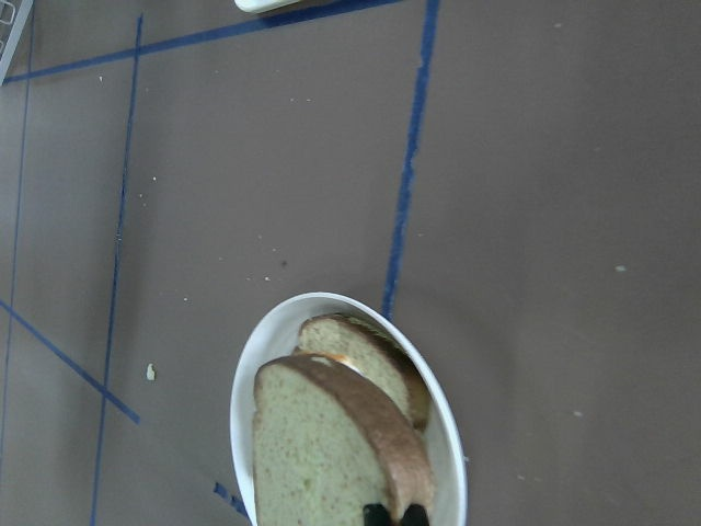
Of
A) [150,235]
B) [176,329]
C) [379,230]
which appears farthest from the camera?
[150,235]

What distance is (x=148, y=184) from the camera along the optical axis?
555mm

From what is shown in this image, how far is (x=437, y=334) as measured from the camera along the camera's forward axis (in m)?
0.303

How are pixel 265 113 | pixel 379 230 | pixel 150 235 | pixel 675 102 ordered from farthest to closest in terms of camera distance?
pixel 150 235
pixel 265 113
pixel 379 230
pixel 675 102

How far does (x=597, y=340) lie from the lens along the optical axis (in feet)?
0.799

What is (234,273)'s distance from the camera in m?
0.444

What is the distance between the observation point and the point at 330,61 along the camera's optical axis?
36.9 cm

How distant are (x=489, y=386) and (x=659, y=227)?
0.118 meters

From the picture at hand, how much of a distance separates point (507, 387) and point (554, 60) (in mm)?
173

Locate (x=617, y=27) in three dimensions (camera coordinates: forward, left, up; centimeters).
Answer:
(24.0, -12.6, 11.1)

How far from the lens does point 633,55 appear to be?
235mm

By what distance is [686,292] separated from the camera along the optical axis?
21.9cm

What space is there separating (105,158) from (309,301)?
1.420ft

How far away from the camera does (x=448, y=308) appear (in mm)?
299

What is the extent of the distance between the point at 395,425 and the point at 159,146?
0.469 metres

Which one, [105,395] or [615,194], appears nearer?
[615,194]

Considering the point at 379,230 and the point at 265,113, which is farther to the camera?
the point at 265,113

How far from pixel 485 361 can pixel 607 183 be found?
0.112 metres

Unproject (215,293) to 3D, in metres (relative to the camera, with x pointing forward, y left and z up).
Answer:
(0.464, 0.125, -0.029)

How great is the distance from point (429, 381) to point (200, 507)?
1.043 feet

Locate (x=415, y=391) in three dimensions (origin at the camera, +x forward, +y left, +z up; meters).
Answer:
(0.284, -0.036, -0.073)

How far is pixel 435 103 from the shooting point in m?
0.308

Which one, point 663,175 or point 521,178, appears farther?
point 521,178
